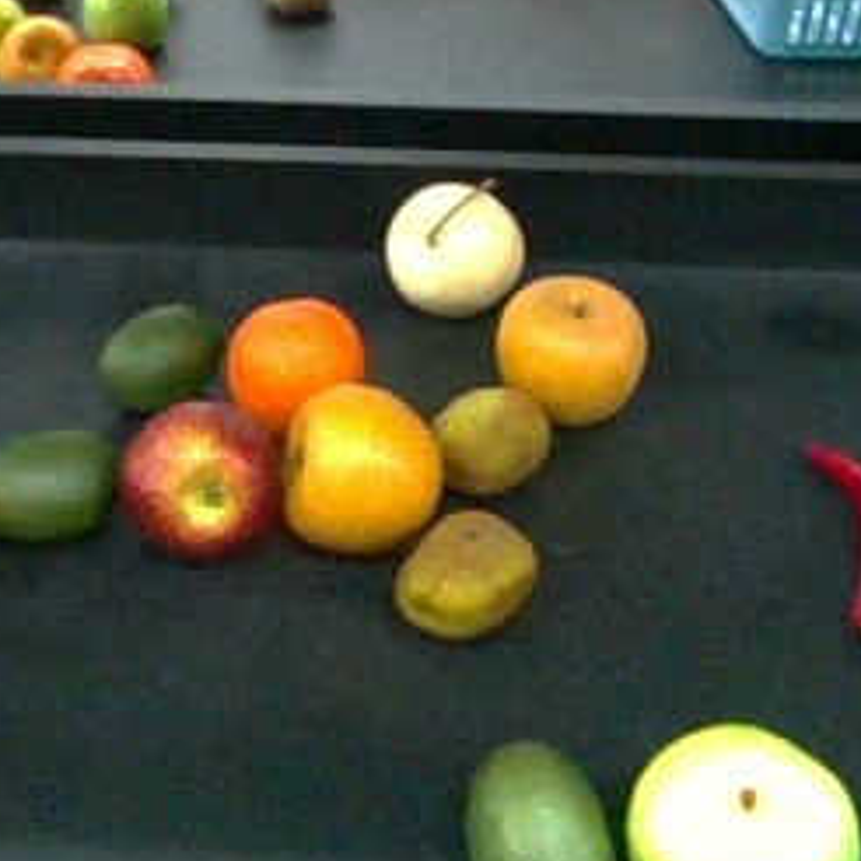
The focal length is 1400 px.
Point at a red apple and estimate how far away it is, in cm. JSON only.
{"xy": [201, 474], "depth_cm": 69.0}
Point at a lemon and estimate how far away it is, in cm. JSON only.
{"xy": [355, 467], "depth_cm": 69.3}
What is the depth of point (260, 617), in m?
0.681
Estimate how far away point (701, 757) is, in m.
0.534
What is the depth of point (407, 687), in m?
0.640
